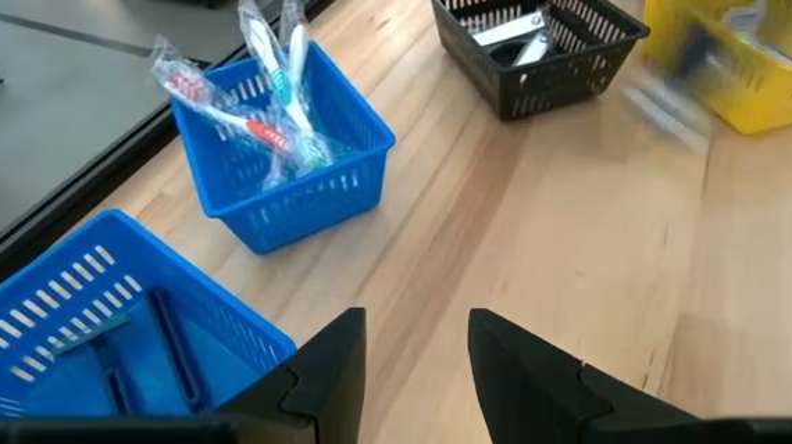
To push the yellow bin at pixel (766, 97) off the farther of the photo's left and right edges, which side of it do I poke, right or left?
right
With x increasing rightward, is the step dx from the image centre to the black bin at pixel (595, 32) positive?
yes
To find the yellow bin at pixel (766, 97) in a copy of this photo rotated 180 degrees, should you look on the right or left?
left
